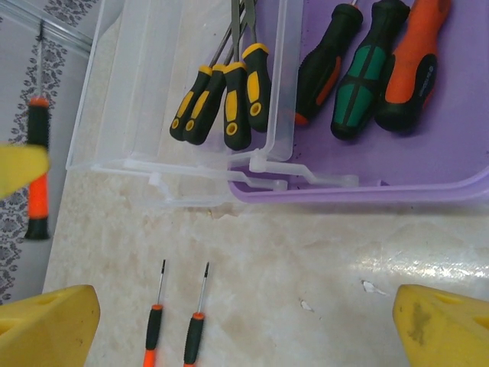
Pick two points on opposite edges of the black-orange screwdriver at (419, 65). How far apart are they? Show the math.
Real span ≈ 2.9 cm
Edges: (389, 59), (437, 69)
Span in pixels = √((437 − 389)² + (69 − 59)²) = 49 px
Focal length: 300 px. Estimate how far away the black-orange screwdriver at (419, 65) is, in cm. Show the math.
Depth = focal length × real span ÷ span in pixels = 300 × 2.9 ÷ 49 = 17.8 cm
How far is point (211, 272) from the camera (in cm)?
30.1
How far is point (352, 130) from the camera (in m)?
0.21
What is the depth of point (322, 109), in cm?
24.9
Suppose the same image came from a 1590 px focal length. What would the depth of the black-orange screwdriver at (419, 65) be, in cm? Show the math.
Depth = focal length × real span ÷ span in pixels = 1590 × 2.9 ÷ 49 = 94.1 cm
